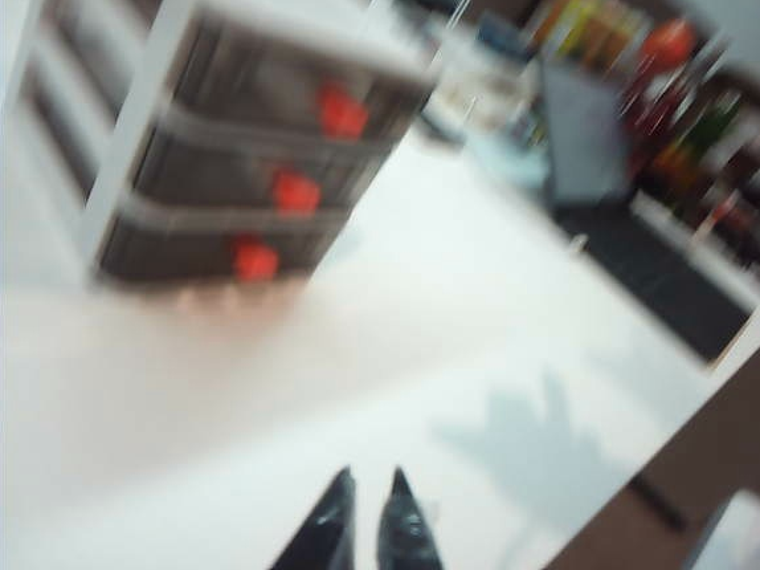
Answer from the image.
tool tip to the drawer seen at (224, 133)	19 centimeters
